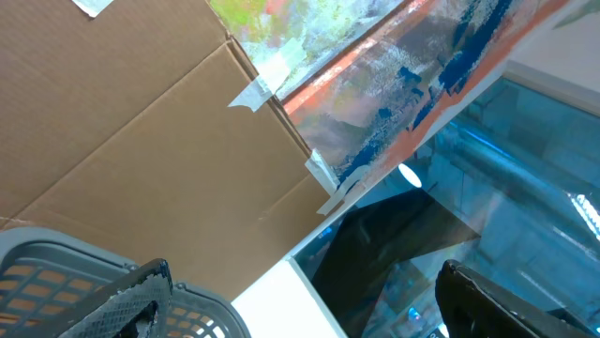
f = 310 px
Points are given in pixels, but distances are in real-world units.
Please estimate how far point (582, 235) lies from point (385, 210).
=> approx. 209.4 centimeters
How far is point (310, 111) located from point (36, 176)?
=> approx. 45.7 centimeters
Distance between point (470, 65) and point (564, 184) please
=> approx. 184.6 centimeters
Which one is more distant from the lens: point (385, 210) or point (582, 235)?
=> point (582, 235)
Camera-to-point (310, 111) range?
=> approx. 62.6 centimeters
